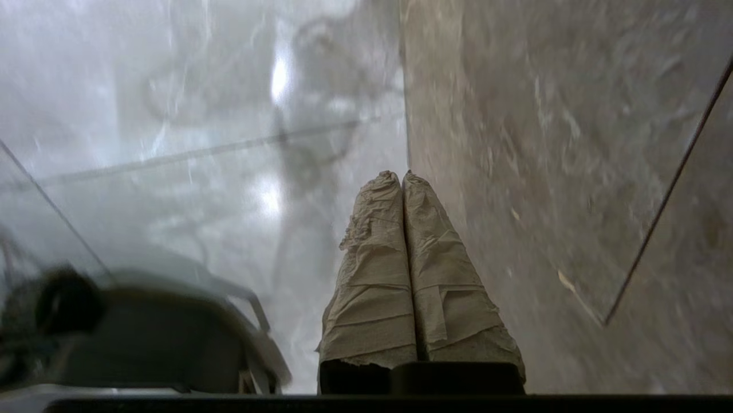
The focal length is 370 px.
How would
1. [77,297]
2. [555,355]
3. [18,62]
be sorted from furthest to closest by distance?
1. [77,297]
2. [18,62]
3. [555,355]

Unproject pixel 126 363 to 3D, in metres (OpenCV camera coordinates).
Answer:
(-0.361, 0.228, 0.545)

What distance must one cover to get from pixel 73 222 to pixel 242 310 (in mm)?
334

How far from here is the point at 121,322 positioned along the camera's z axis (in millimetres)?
619

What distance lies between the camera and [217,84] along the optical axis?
0.511 meters

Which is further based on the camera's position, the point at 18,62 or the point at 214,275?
the point at 214,275

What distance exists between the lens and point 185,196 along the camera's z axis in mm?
609

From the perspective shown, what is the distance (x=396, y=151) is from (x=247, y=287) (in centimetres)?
39.3

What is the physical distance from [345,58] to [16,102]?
0.436m

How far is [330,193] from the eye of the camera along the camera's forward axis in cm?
67.2

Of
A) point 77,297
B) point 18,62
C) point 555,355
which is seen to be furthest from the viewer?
point 77,297

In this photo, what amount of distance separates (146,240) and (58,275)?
161 millimetres

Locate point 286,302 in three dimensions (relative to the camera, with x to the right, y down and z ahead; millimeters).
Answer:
(-173, 191, 768)

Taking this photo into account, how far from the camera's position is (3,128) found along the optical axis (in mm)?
493

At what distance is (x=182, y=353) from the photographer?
0.612m

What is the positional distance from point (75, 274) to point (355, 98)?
581 mm

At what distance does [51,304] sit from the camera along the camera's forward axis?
60.2 centimetres

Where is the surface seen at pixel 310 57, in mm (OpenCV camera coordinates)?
(-83, -213, 516)

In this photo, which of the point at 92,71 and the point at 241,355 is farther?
the point at 241,355

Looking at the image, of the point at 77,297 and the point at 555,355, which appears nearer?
the point at 555,355

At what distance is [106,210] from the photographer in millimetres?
595

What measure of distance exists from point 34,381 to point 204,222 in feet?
0.990

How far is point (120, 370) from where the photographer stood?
53.2cm
